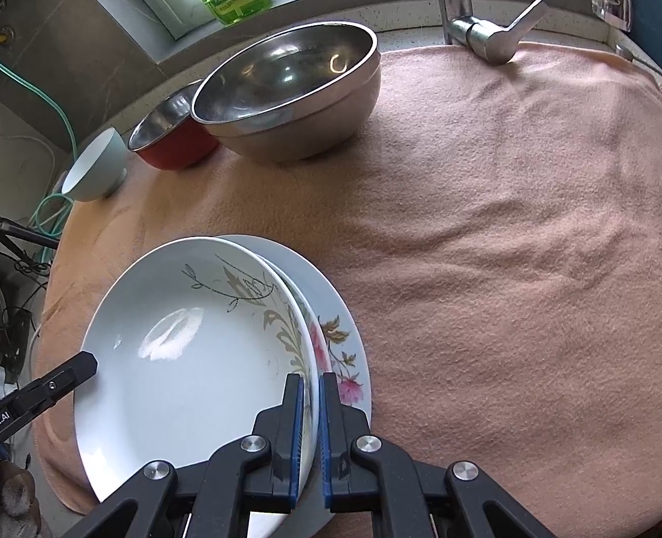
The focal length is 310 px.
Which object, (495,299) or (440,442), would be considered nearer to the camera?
(440,442)

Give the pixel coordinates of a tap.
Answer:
[484,36]

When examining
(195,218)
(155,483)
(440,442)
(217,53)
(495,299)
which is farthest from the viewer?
(217,53)

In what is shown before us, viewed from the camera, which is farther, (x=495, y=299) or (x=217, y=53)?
(x=217, y=53)

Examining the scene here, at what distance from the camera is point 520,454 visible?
118mm

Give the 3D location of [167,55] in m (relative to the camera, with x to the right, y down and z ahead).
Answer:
(-0.271, -0.383, 0.393)

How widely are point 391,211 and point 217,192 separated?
5.81 inches

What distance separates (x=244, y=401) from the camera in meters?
0.143

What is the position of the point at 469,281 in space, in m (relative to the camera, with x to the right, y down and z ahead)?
(0.078, 0.006, 0.163)

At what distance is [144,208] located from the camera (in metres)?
0.283

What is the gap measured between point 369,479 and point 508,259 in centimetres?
14.5

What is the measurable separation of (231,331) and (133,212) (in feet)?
0.749

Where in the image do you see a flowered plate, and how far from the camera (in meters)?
[340, 345], 0.146 meters

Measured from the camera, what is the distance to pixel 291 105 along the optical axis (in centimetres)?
15.6

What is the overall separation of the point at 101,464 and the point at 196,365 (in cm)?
10.2

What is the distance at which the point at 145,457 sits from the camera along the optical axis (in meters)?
0.140

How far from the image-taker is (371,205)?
0.652 ft

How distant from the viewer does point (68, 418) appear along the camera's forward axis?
8.50 inches

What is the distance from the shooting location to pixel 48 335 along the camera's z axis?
27.6cm
